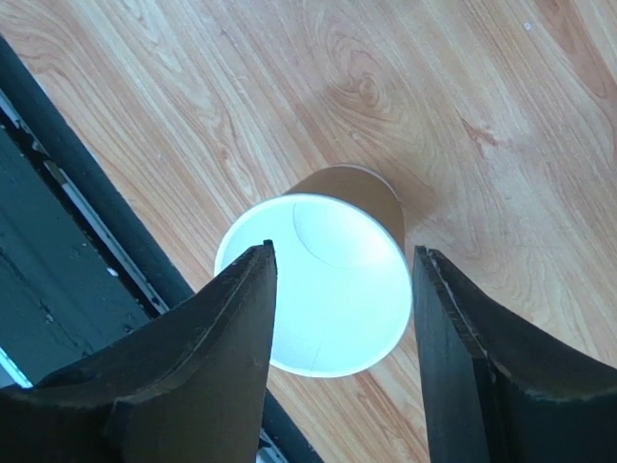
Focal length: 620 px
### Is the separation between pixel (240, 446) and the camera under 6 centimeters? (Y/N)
N

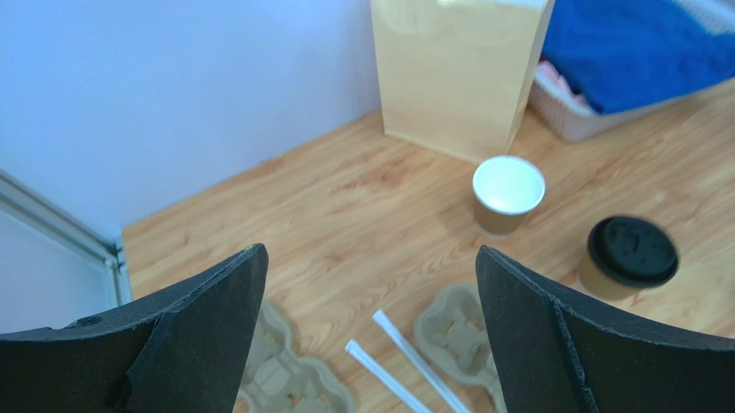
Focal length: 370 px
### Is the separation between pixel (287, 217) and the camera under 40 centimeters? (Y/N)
N

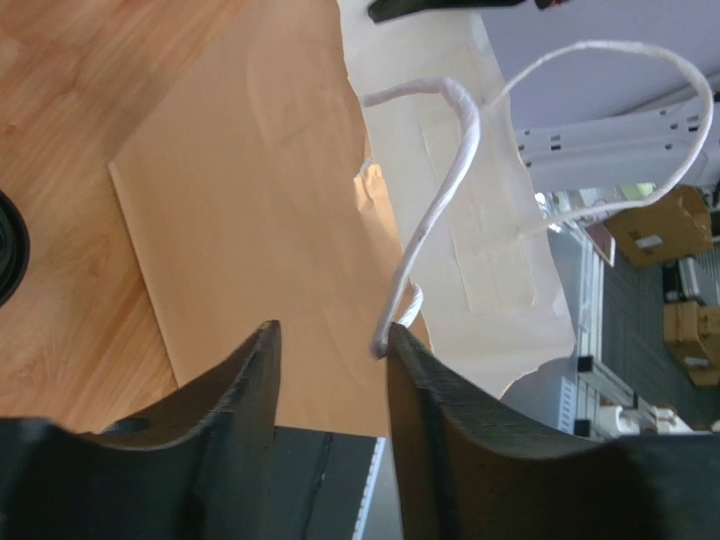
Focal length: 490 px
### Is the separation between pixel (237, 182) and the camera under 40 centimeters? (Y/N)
Y

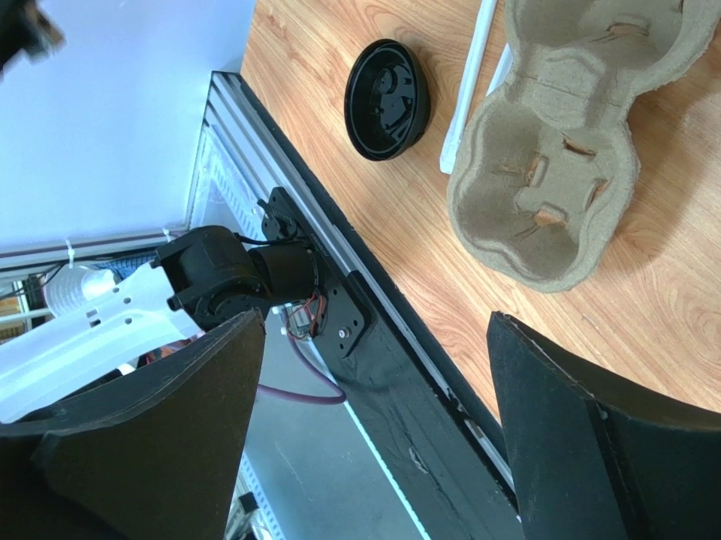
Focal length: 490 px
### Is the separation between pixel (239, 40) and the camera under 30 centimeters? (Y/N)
N

